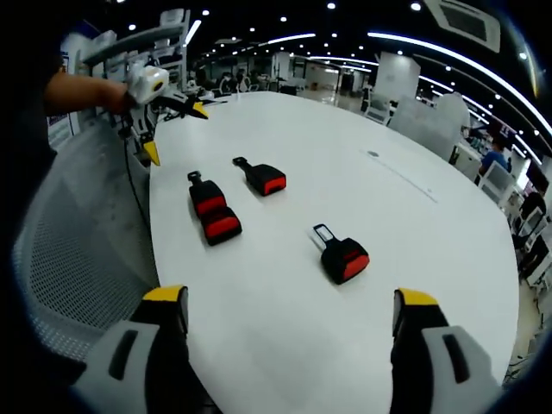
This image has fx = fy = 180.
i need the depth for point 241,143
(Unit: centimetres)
Roughly 48 cm from the viewpoint.
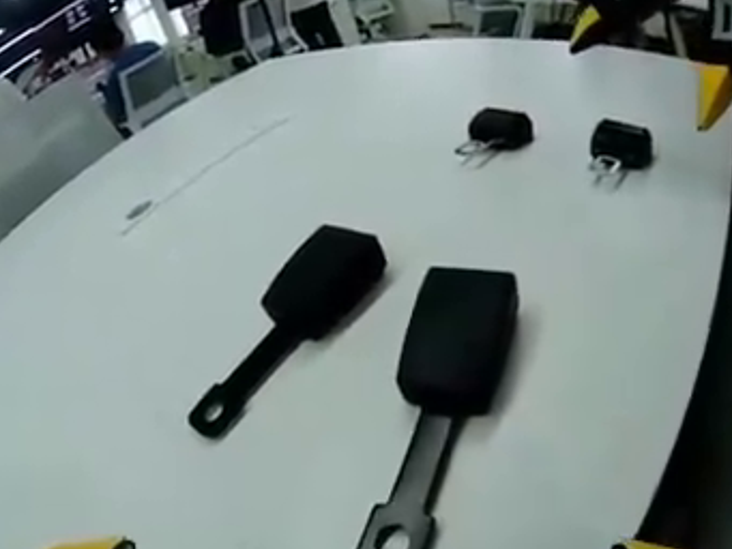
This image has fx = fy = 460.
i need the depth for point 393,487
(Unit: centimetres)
Roughly 18 cm from the viewpoint.
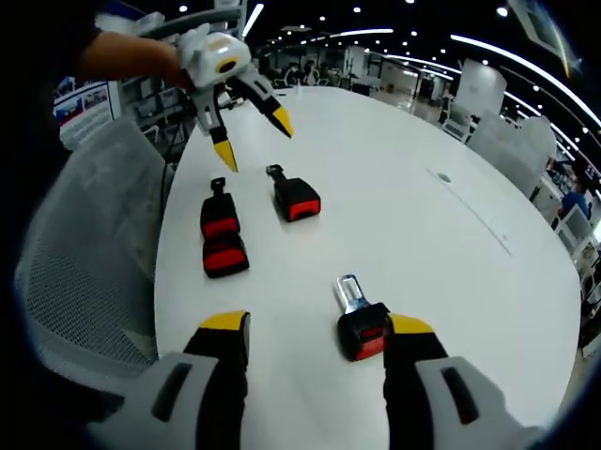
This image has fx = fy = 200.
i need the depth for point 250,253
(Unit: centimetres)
Roughly 23 cm from the viewpoint.
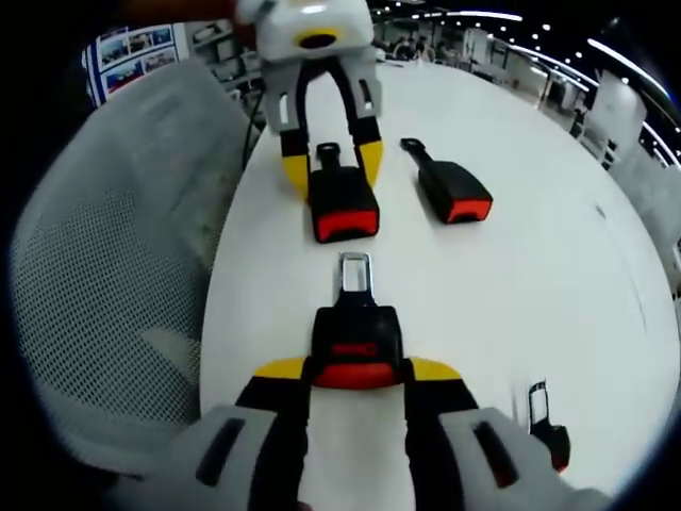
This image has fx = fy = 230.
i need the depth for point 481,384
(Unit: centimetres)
Roughly 11 cm from the viewpoint.
